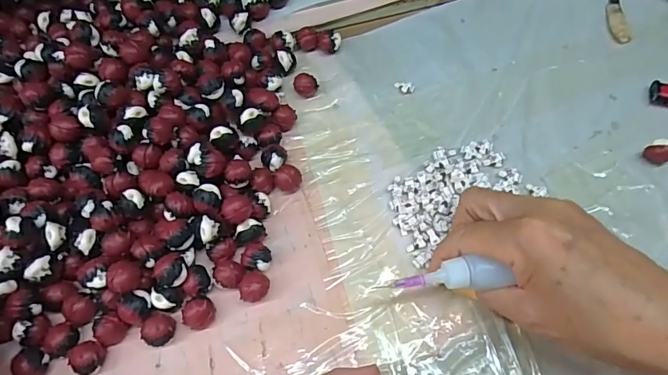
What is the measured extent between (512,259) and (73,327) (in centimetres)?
26.4

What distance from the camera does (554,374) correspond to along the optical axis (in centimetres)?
26.5

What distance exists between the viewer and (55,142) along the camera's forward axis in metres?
0.316

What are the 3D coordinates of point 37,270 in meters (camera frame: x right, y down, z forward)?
(-0.184, 0.052, 0.276)

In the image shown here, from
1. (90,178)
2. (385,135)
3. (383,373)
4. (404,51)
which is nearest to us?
(383,373)

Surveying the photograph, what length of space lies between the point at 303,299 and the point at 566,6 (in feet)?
1.194

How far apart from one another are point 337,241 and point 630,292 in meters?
0.170

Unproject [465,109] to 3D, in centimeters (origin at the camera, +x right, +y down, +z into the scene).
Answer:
(10.7, -6.4, 36.3)

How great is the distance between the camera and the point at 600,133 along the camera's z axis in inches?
13.63

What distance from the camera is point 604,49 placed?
38.9 centimetres

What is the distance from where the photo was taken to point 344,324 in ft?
0.924

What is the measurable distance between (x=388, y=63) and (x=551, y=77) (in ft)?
0.452

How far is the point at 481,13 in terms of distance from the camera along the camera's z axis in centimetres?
41.4

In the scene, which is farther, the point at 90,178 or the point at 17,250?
the point at 90,178

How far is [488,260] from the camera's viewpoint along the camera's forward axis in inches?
9.47

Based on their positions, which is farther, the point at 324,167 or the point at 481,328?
the point at 324,167

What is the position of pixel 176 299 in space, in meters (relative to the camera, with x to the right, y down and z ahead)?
(-0.100, 0.071, 0.281)

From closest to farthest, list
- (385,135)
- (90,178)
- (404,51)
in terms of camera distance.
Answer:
(90,178) < (385,135) < (404,51)

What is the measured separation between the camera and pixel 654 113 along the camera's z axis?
350 millimetres

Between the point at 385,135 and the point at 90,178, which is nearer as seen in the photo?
the point at 90,178

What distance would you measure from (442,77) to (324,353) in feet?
0.804

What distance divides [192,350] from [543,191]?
26.1 centimetres

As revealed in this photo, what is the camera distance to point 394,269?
299 millimetres
